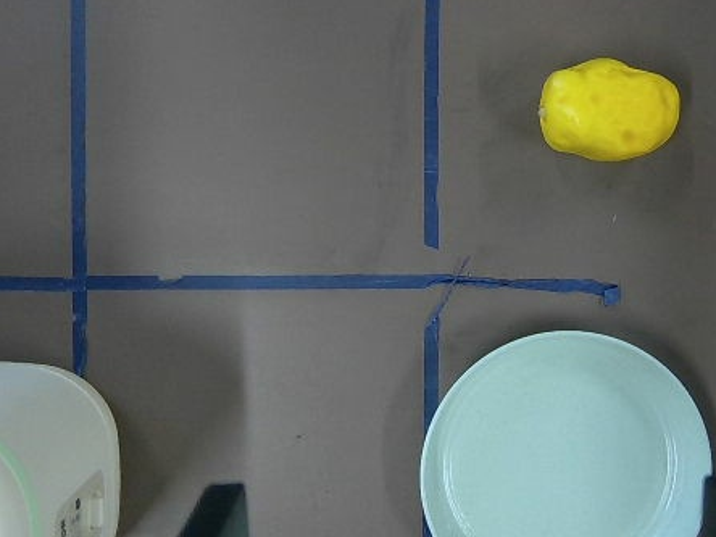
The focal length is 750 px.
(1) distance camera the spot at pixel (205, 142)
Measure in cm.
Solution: 52.5 cm.
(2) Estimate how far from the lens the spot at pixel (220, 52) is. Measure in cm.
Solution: 51.8 cm.
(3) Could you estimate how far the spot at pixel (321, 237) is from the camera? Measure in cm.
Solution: 52.7 cm.
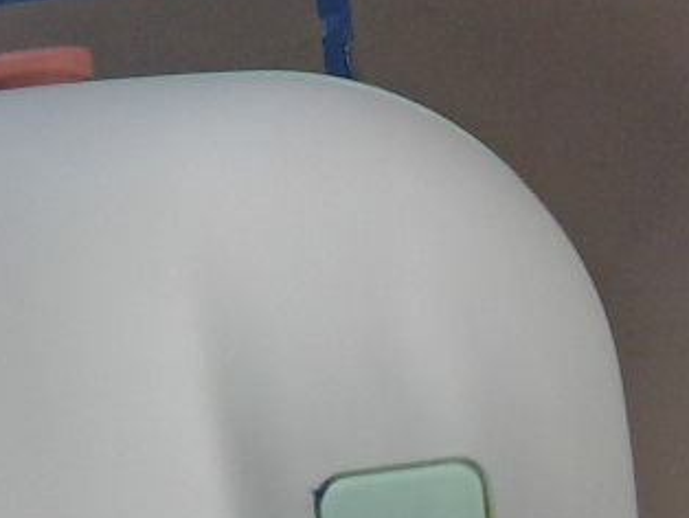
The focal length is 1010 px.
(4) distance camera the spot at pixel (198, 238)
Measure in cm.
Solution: 14.7 cm.
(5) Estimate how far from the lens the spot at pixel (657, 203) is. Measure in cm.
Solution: 32.5 cm.
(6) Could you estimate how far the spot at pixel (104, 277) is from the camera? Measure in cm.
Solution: 14.7 cm.
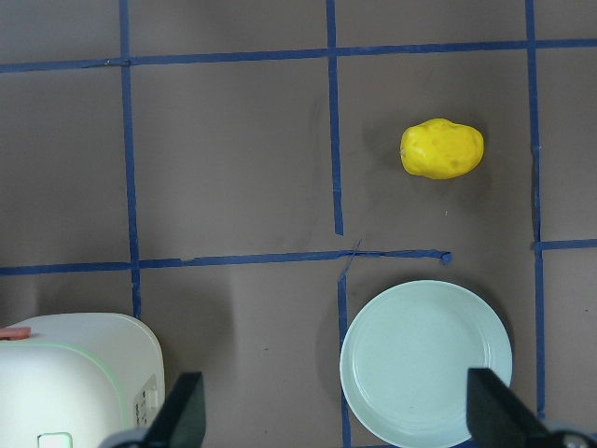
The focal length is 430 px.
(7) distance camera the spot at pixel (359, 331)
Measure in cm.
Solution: 50.5 cm.
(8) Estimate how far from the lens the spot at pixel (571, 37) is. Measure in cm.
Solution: 51.1 cm.
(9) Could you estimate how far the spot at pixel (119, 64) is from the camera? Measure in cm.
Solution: 50.8 cm.
